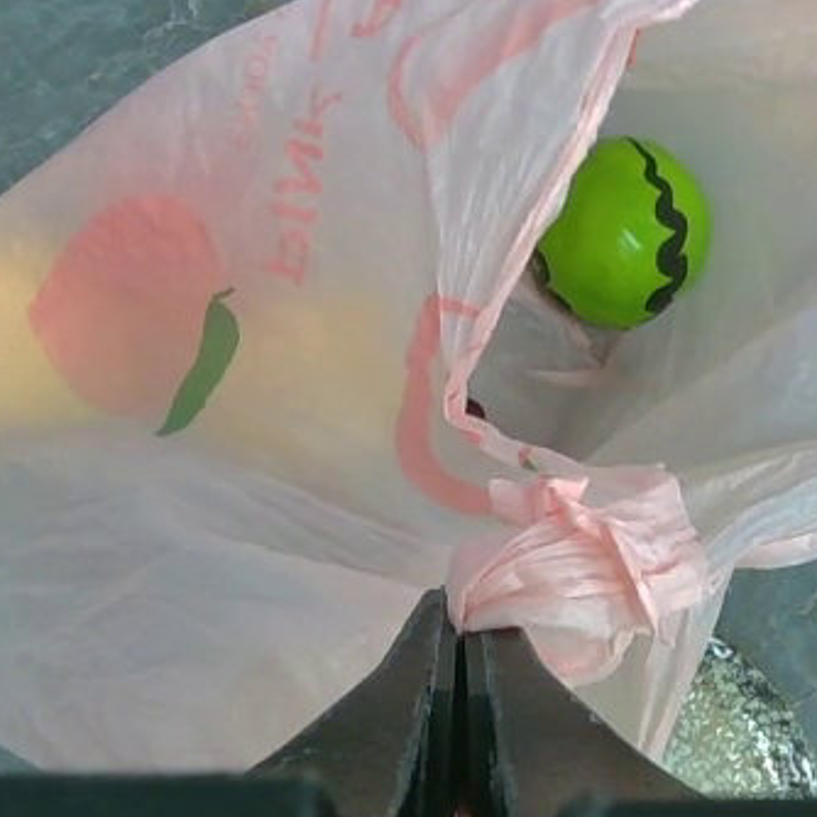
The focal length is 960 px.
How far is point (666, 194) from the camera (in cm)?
40.3
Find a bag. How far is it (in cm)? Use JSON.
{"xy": [157, 461], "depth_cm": 31.8}
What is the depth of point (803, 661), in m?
0.489
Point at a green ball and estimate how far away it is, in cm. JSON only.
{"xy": [624, 248], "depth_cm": 40.5}
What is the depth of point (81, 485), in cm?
32.2
